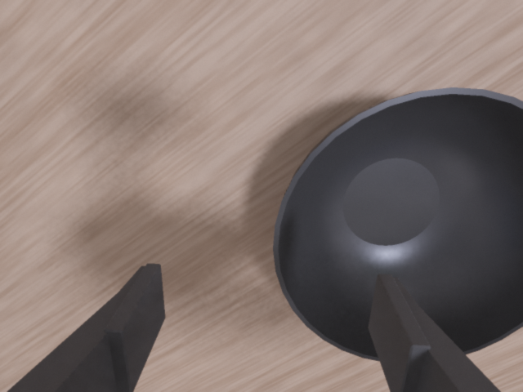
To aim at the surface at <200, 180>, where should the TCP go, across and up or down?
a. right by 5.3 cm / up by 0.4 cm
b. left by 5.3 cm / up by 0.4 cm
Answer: b
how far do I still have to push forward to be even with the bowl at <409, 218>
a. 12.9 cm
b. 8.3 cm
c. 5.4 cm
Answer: a
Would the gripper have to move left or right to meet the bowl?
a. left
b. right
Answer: b
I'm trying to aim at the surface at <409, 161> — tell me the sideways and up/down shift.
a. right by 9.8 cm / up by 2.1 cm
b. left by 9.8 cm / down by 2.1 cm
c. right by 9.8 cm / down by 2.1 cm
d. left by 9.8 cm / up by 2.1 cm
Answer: a
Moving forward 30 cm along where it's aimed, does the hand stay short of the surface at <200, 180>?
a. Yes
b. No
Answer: b
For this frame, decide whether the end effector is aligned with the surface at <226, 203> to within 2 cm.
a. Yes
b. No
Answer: b
